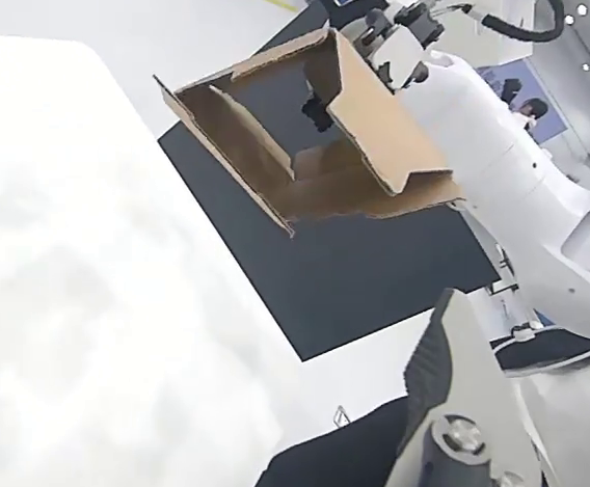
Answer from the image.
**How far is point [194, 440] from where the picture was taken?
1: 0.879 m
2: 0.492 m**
2

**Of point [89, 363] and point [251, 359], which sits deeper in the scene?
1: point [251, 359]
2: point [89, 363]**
1

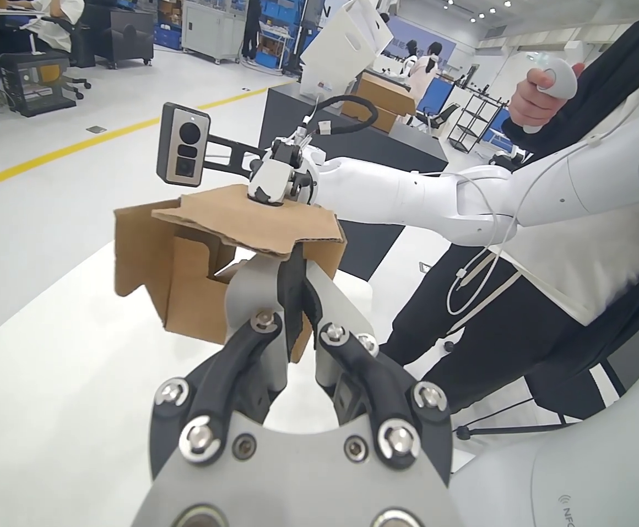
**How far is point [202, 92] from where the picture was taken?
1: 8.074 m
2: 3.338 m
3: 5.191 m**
2

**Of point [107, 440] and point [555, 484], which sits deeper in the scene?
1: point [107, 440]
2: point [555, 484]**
1

